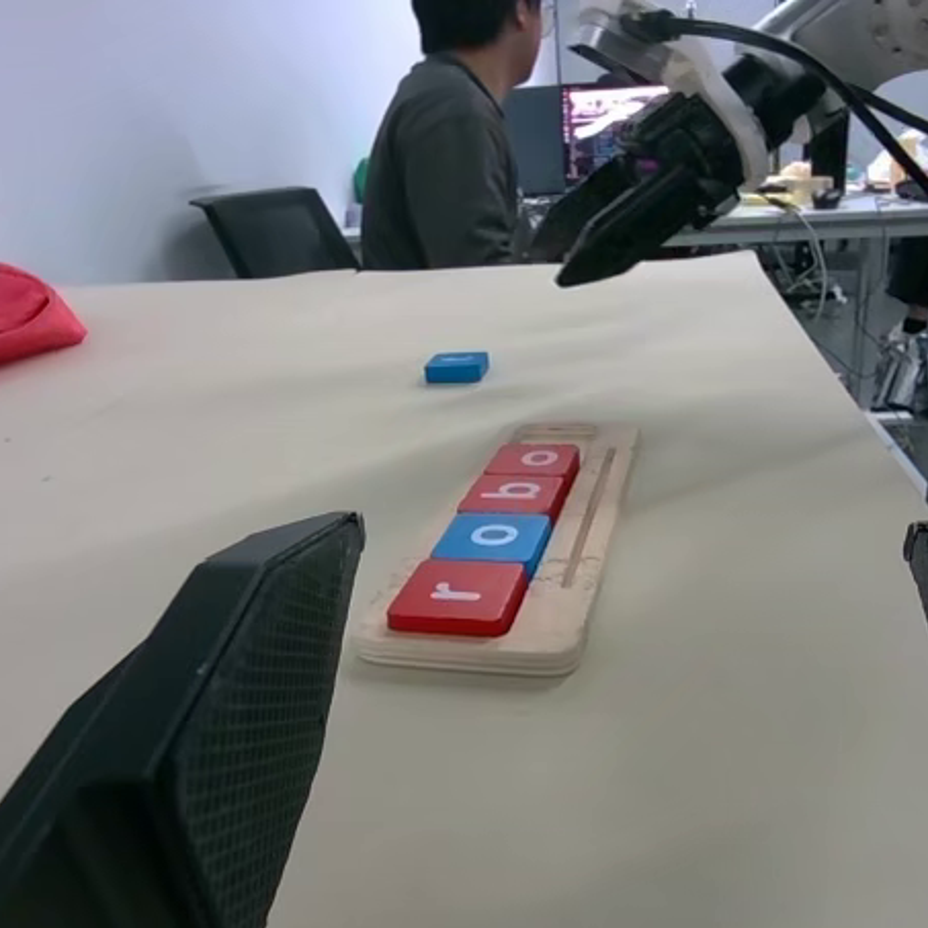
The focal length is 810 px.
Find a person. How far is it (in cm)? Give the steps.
Position in the image: (447, 144)
Endpoints: (377, 129), (510, 139)
Size in the image = sqrt((510 - 377)^2 + (139 - 129)^2) = 133 px
Physical size: about 16.2 cm
Distance = focal length * physical size / size in the image = 810 * 16.2 / 133 = 98.7 cm
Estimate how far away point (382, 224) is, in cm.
101.5
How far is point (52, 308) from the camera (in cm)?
52.3
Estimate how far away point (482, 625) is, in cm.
19.3
